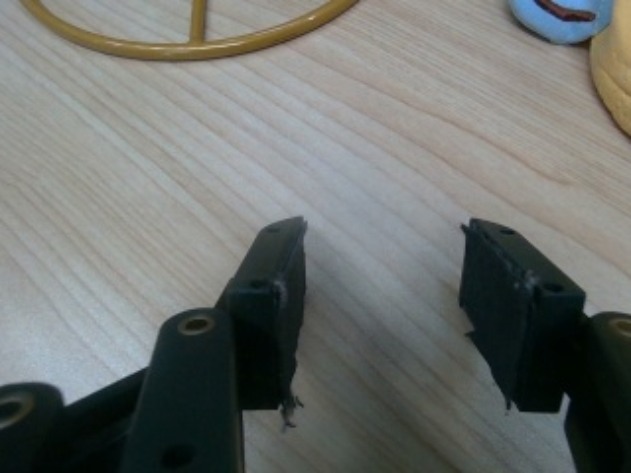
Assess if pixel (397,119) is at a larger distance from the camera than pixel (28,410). yep
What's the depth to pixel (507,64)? approximately 14.5cm
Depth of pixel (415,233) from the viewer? approximately 11.8cm
